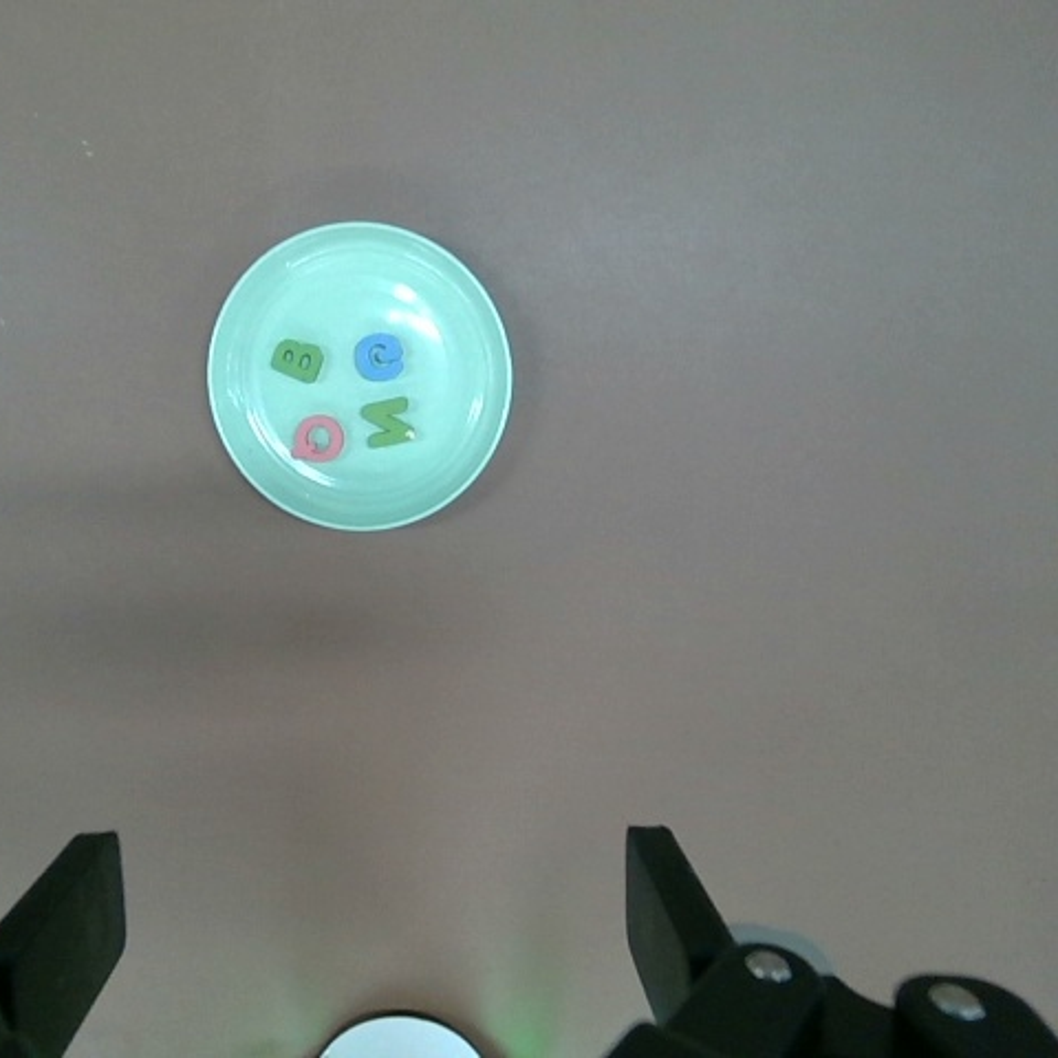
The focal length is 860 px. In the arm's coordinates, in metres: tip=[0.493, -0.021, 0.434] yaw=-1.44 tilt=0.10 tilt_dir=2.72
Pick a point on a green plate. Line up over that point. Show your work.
Green plate: pixel (360, 342)
Where the gripper would land: (439, 497)
Gap right in the image ≈ -0.053 m
Gap up in the image ≈ 0.102 m
Image right, in the arm's axes = (cos(yaw), sin(yaw)) = (cos(-1.44), sin(-1.44)) = (0.130, -0.991)
Image up, in the arm's axes = (-sin(yaw), cos(yaw)) = (0.991, 0.130)
Move = gap right × image right + gap up × image up = -0.053 × (0.130, -0.991) + 0.102 × (0.991, 0.130) = (0.094, 0.066) m
Goal = tip + move = (0.493, -0.021) + (0.094, 0.066) = (0.587, 0.045) m
Distance to move = √(0.094² + 0.066²) = 0.115 m
Already lined up (within 0.02 m)? 0.115 ≥ 0.02, so no
